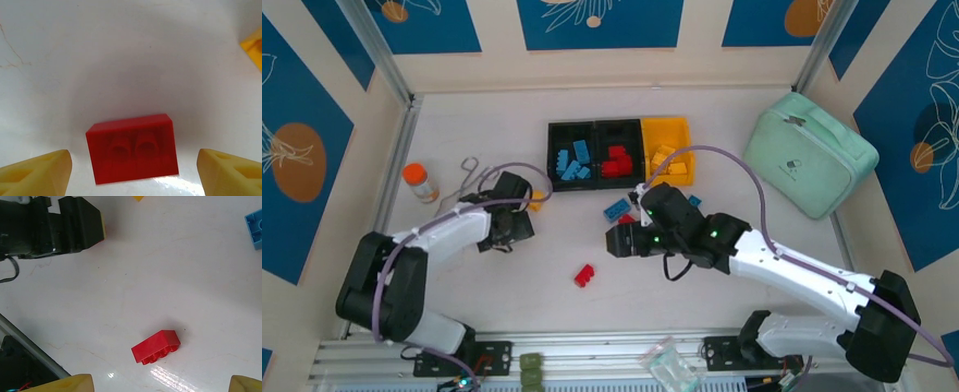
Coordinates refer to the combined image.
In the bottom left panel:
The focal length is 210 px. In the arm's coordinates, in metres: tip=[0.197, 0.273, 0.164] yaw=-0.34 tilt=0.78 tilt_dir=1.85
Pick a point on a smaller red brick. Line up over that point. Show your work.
Smaller red brick: pixel (156, 346)
Spot straight below the gripper: (231, 359)
Offset right in the picture ~ -0.074 m
Offset up in the picture ~ 0.012 m
Picture right, in the arm's axes = (cos(yaw), sin(yaw)) = (cos(-0.34), sin(-0.34)) = (0.943, -0.333)
Picture up, in the arm's axes = (-sin(yaw), cos(yaw)) = (0.333, 0.943)
Move = offset right * picture right + offset up * picture up = -0.074 * (0.943, -0.333) + 0.012 * (0.333, 0.943) = (-0.066, 0.036) m
Goal = tip + move = (0.197, 0.273) + (-0.066, 0.036) = (0.131, 0.309) m
Length of the move = sqrt((-0.066)**2 + 0.036**2) = 0.075 m
Lined up before the move (within 0.02 m)? 0.075 >= 0.02, so no
